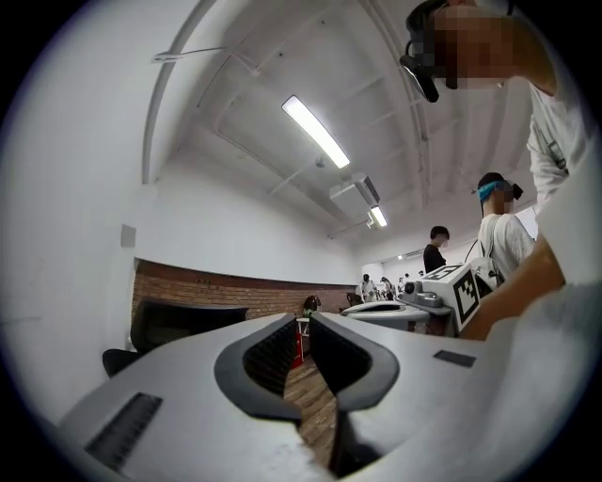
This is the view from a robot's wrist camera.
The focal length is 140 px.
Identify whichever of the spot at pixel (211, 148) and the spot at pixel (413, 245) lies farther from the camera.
The spot at pixel (413, 245)
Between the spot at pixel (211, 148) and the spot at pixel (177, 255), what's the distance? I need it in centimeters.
About 175 cm
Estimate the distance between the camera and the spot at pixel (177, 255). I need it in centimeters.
About 134 cm
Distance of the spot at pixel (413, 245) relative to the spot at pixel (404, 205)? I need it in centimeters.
About 135 cm
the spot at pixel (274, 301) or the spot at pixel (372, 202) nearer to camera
The spot at pixel (274, 301)
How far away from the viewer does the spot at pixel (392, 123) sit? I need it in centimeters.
About 184 cm
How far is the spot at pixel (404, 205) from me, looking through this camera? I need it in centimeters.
About 403 cm
